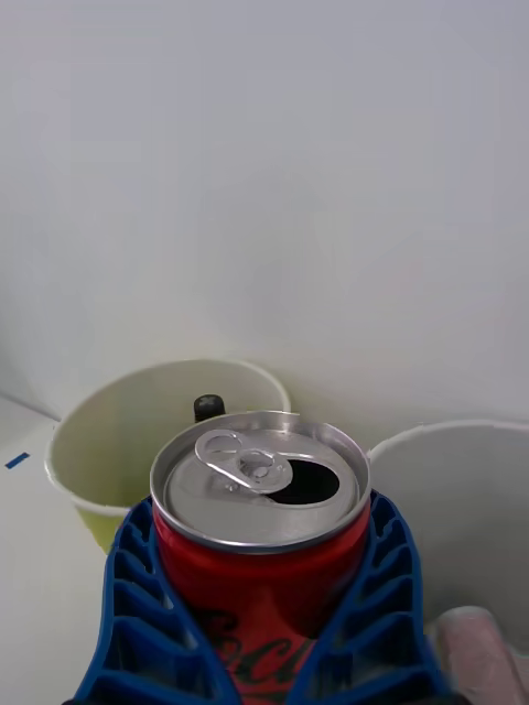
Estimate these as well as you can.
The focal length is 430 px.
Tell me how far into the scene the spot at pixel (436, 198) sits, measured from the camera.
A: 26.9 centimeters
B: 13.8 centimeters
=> A: 26.9 centimeters
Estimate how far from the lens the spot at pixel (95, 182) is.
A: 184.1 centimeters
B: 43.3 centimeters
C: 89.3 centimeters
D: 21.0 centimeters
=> B: 43.3 centimeters
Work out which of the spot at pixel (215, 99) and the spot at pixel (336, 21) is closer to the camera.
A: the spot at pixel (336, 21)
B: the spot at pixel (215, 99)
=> A: the spot at pixel (336, 21)
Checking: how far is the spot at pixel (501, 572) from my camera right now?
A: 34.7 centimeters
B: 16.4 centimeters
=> A: 34.7 centimeters
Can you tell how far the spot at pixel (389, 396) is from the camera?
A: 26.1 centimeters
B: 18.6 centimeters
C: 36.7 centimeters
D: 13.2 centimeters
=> C: 36.7 centimeters
